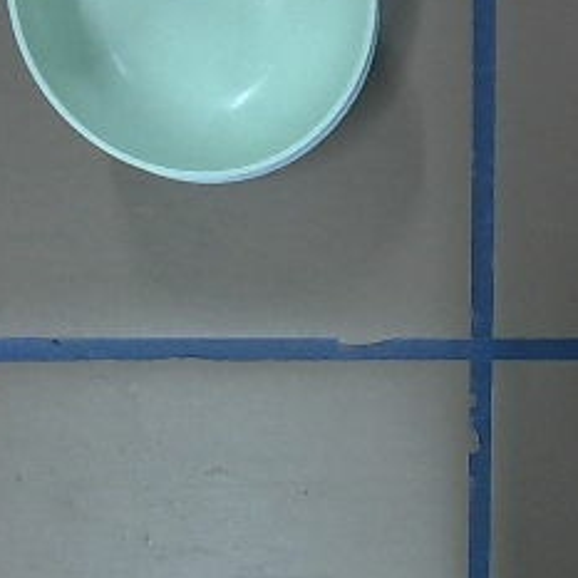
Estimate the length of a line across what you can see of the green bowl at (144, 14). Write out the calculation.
True size ≈ 14.1 cm
Edge pixels: (11, 14), (375, 14)
Size in the image = 375 − 11 = 364 px
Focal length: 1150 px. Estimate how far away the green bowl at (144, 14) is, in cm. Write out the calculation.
Depth = focal length × true size ÷ size in the image = 1150 × 14.1 ÷ 364 = 44.5 cm
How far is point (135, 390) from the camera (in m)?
0.517
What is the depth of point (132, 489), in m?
0.522
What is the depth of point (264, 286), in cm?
51.1
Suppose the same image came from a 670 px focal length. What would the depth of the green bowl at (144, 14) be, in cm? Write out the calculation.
Depth = focal length × true size ÷ size in the image = 670 × 14.1 ÷ 364 = 26.0 cm
